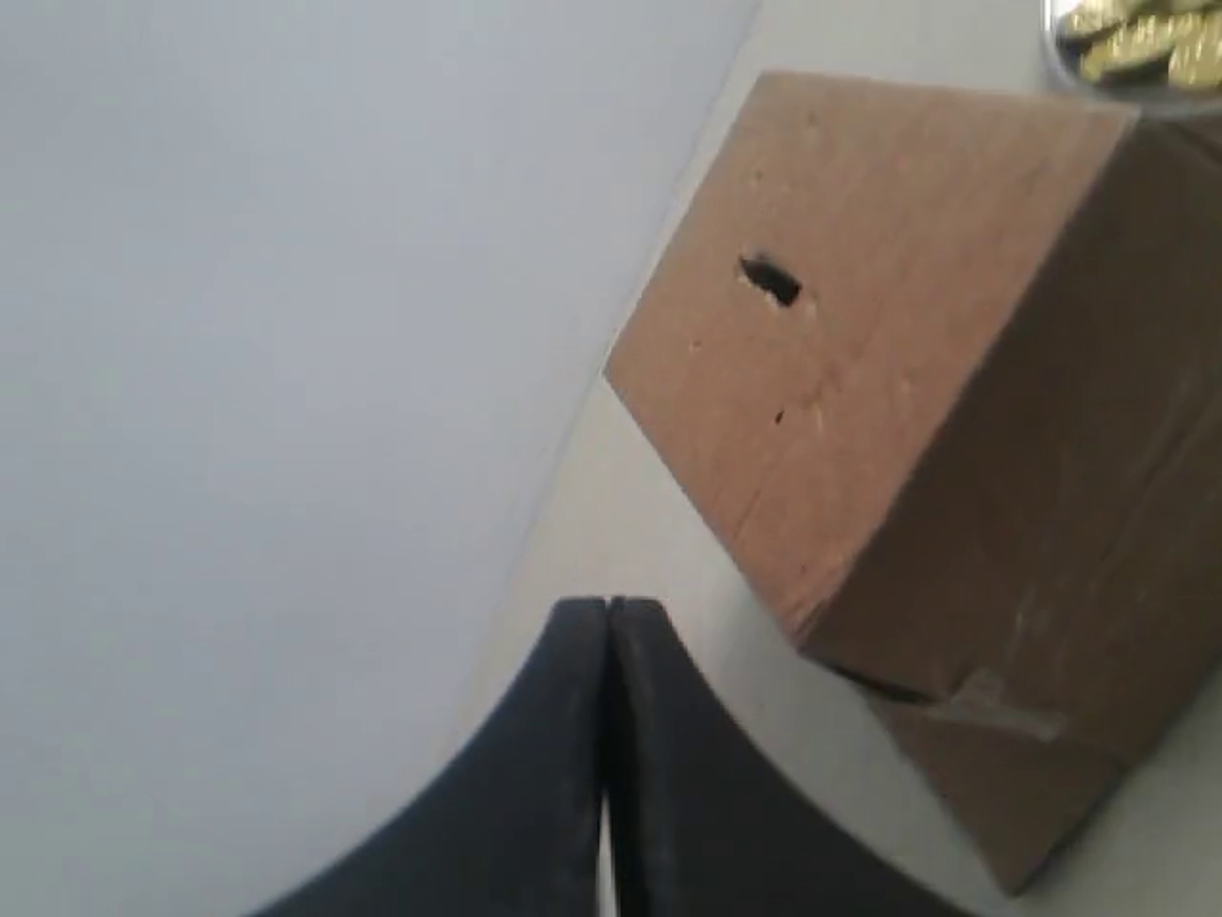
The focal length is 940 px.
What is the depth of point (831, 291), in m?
0.249
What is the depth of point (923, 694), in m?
0.217
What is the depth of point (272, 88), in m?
0.584
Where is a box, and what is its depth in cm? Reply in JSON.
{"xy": [919, 352], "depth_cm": 20.8}
